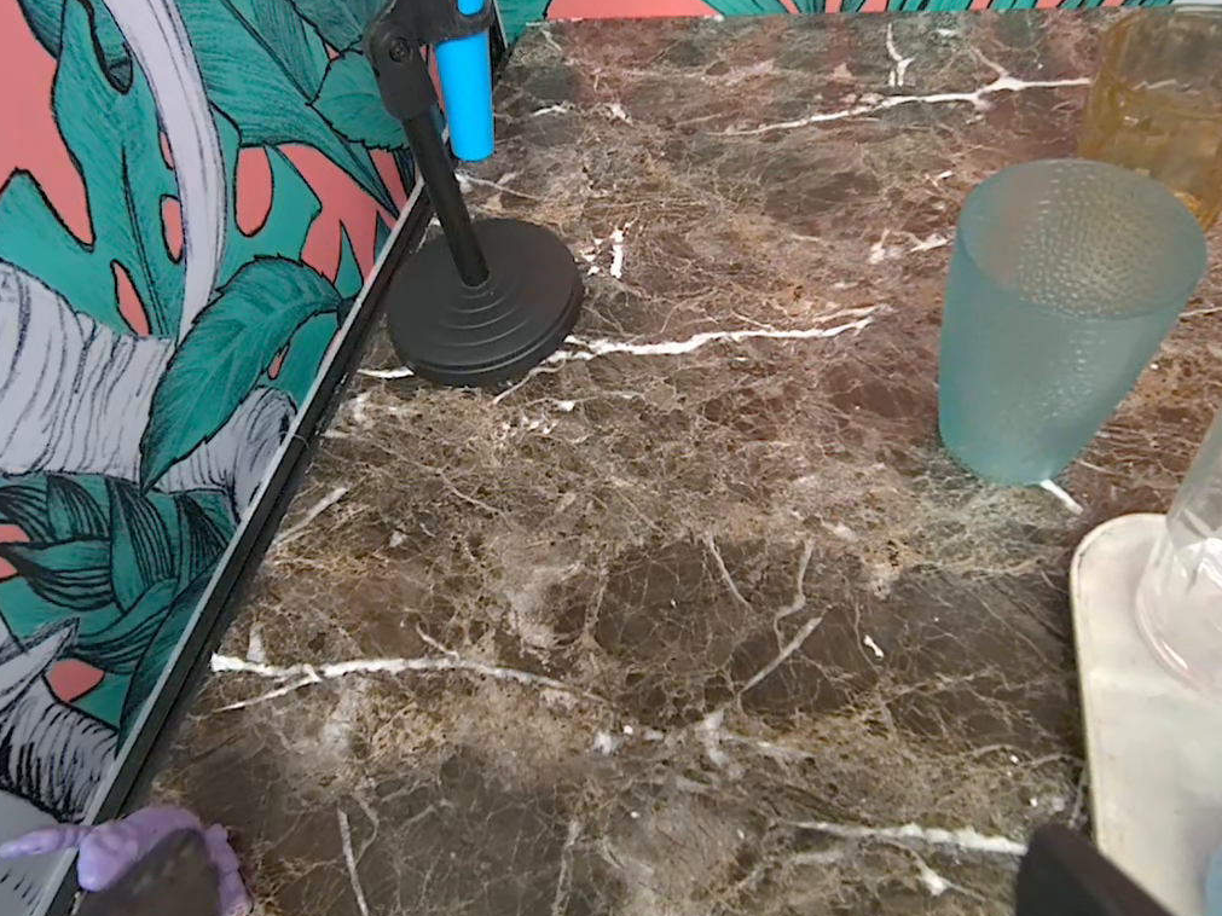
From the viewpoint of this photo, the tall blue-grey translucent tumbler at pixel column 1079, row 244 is 0.287 metres away.
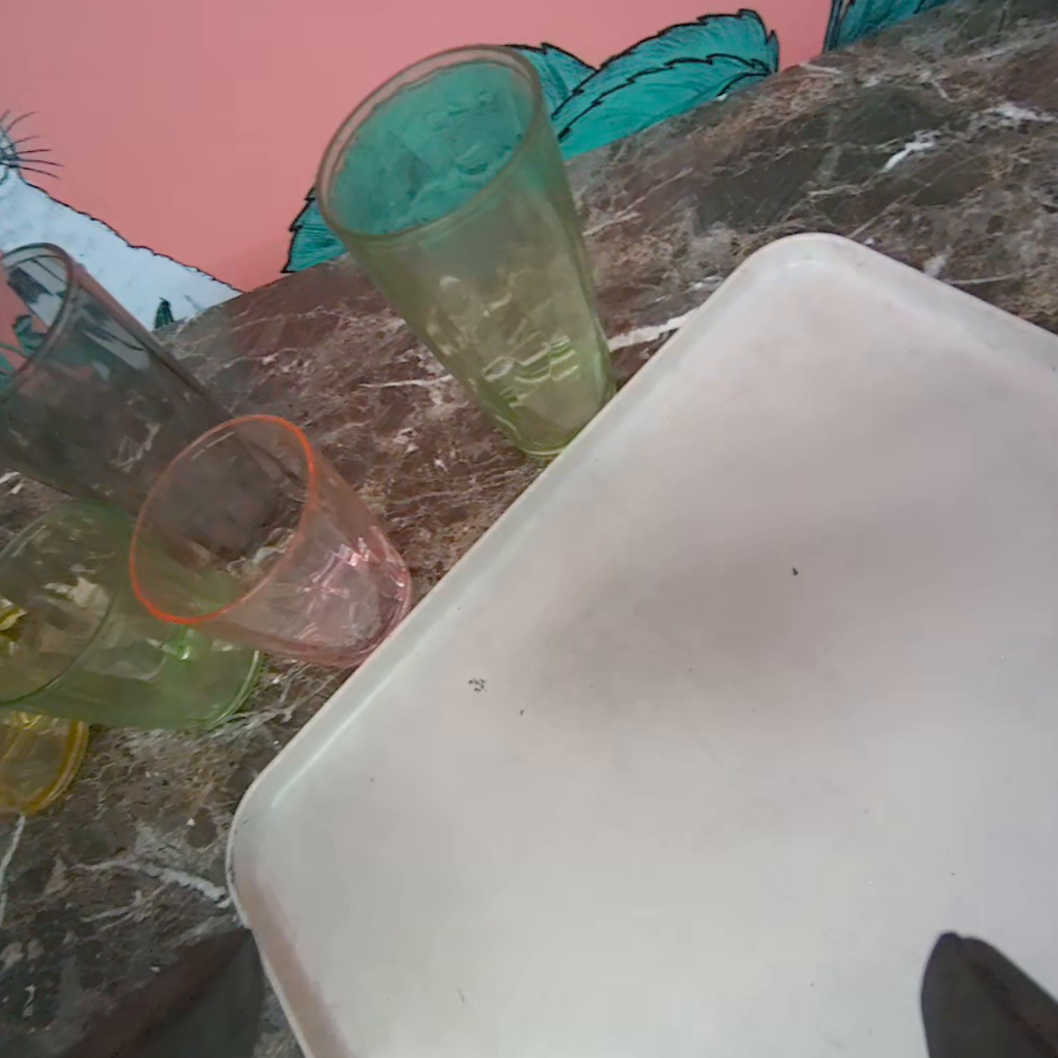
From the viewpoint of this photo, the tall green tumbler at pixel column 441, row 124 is 0.259 metres away.
